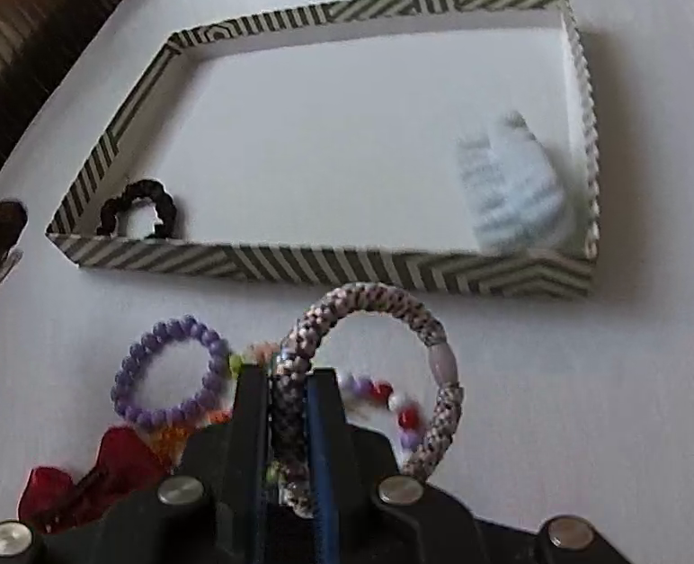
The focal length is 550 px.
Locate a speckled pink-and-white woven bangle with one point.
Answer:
(395, 306)

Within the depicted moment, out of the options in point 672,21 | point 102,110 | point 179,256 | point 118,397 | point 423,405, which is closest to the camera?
point 423,405

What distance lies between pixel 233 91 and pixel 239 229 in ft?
0.480

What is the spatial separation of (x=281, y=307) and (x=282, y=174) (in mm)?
98

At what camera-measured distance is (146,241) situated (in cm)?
29.2

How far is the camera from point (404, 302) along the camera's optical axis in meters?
0.138

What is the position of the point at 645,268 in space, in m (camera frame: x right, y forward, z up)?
(0.146, 0.242, 0.004)

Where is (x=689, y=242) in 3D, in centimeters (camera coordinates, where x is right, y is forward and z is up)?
(17.5, 24.0, 1.6)

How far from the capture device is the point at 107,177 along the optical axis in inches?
14.61

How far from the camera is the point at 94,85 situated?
1.602ft

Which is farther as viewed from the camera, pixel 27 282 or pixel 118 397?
pixel 27 282

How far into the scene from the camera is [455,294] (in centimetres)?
26.4

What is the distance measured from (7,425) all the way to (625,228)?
1.236 ft

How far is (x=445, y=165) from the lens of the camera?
1.015ft

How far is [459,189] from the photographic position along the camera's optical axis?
0.976ft

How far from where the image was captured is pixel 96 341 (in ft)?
1.016

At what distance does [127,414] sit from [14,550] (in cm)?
23.0

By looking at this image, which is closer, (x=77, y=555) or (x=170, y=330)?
(x=77, y=555)
